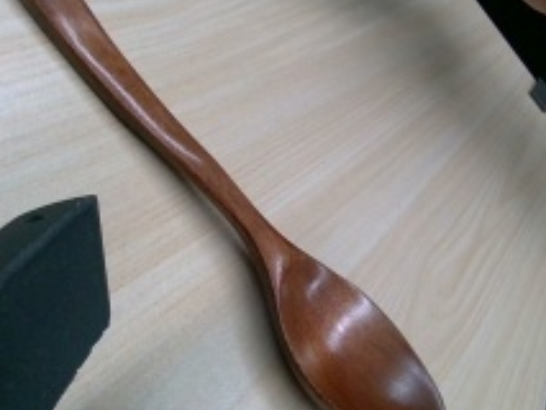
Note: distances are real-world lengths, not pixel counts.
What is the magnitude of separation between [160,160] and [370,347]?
3.37 inches

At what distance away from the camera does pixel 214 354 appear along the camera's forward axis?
150 mm

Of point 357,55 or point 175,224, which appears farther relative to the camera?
point 357,55

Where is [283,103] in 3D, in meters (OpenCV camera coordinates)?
(0.004, -0.040, 0.219)

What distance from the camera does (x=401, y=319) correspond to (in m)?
0.20

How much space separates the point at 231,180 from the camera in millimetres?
168

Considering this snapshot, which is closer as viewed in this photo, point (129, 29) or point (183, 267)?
point (183, 267)

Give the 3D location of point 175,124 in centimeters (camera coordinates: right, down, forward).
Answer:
(-2.9, -2.4, 16.8)

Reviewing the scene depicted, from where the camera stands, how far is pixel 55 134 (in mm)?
152

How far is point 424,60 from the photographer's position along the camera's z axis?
324 millimetres

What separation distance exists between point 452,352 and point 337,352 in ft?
0.23

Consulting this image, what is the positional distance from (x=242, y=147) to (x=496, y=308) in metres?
0.14

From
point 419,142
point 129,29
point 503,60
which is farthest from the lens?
point 503,60

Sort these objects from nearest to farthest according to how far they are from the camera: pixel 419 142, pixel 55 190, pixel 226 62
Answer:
pixel 55 190 → pixel 226 62 → pixel 419 142

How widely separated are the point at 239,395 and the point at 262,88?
116 mm

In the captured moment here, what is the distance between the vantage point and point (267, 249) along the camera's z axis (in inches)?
6.47

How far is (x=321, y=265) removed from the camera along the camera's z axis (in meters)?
0.17

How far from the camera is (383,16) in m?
0.32

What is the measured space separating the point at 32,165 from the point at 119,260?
0.03 metres

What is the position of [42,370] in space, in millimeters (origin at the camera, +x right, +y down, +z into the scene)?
(-29, 21, 74)

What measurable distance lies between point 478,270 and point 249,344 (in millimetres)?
136

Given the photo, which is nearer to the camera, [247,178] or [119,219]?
[119,219]

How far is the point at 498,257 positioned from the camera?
10.57 inches
